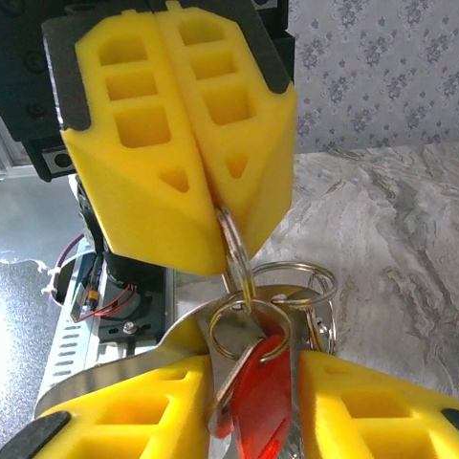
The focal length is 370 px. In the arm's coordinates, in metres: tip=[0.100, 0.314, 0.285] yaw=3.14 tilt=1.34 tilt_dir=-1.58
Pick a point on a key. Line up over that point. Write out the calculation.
Key: at (255, 402)
Where the gripper would land: (256, 371)
Offset right in the picture: about 0.000 m
Offset up in the picture: about -0.007 m
Picture right, in the arm's axes = (cos(yaw), sin(yaw)) = (cos(3.14), sin(3.14)) = (-1.000, 0.002)
Picture up, in the arm's axes = (-sin(yaw), cos(yaw)) = (-0.002, -1.000)
Move = offset right * picture right + offset up * picture up = 0.000 * (-1.000, 0.002) + (-0.007) * (-0.002, -1.000) = (0.000, 0.007) m
New position = tip + move = (0.100, 0.314) + (0.000, 0.007) = (0.100, 0.321) m
Distance to move = sqrt(0.000^2 + 0.007^2) = 0.007 m
Lined up already (within 0.02 m)? 0.007 < 0.02, so yes
